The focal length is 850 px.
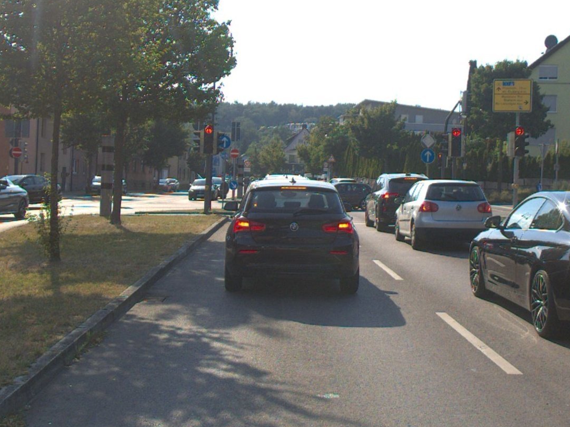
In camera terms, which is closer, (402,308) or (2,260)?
(402,308)

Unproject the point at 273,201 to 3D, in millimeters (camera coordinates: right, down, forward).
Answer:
(-141, -143, 10890)

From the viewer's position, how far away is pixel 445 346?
776 centimetres

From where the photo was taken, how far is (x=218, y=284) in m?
11.9

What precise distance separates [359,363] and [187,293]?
14.4 feet

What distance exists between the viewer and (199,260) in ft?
51.0

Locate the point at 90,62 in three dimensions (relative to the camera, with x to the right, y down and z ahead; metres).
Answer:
(-2.68, -1.99, 11.67)

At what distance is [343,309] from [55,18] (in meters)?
5.45

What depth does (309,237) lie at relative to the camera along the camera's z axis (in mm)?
10630

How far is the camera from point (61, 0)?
11.7 meters

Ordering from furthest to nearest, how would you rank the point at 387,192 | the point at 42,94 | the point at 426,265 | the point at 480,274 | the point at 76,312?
the point at 387,192, the point at 426,265, the point at 42,94, the point at 480,274, the point at 76,312

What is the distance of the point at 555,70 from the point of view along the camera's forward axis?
75134 millimetres

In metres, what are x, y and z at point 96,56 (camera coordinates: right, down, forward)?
(-3.01, -2.40, 13.48)

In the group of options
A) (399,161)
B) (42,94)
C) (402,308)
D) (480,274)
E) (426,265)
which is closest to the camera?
(402,308)

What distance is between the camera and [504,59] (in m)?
61.1

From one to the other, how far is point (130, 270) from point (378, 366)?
602cm

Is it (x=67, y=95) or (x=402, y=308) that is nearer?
(x=402, y=308)

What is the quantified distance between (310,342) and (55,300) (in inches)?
117

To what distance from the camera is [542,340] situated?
8075 mm

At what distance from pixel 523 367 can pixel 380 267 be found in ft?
24.8

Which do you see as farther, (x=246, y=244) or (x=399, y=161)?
(x=399, y=161)

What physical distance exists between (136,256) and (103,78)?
3397 millimetres

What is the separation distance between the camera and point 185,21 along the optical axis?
2308 centimetres
